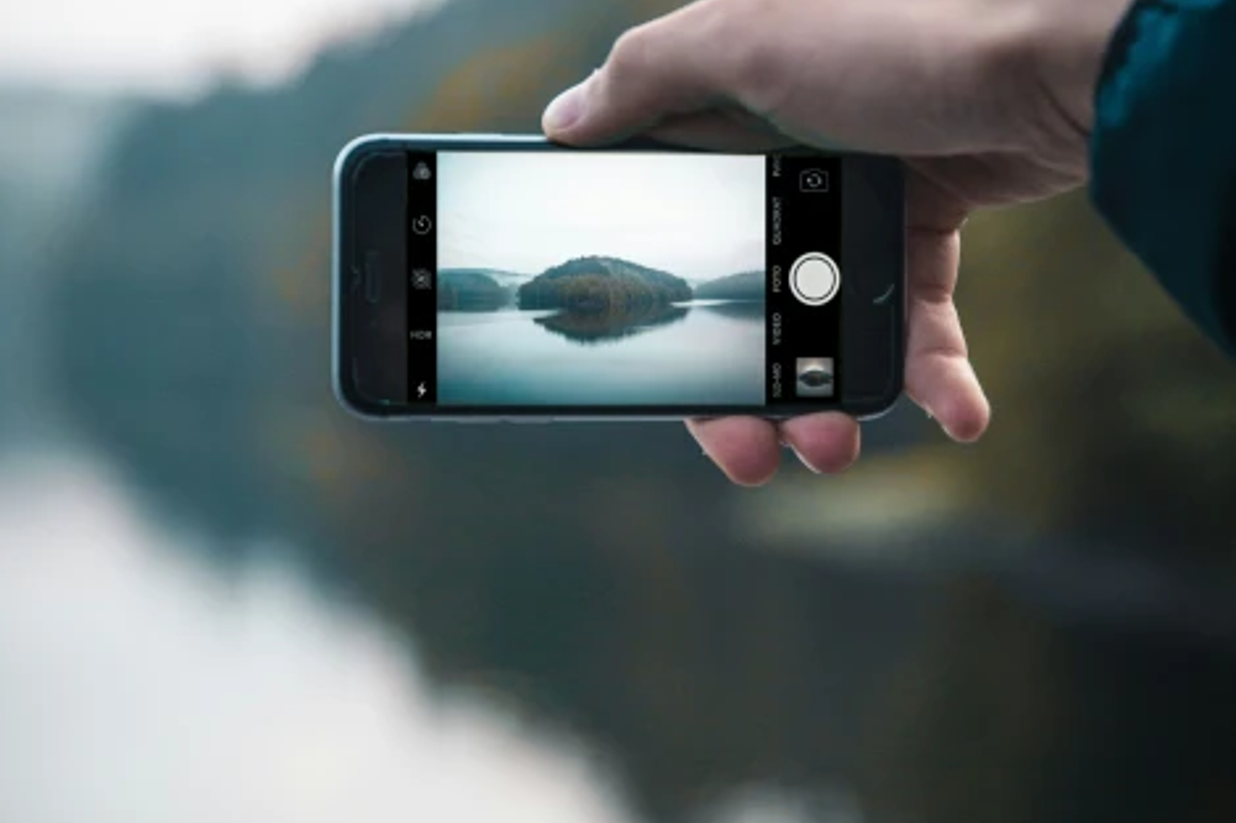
Can the hand, opened 9 cm, get around the smartphone? (Y/N)

Y

Need to know how long the smartphone is before moving on.

about 13.8 cm

What's the depth to the smartphone?

about 44.3 cm

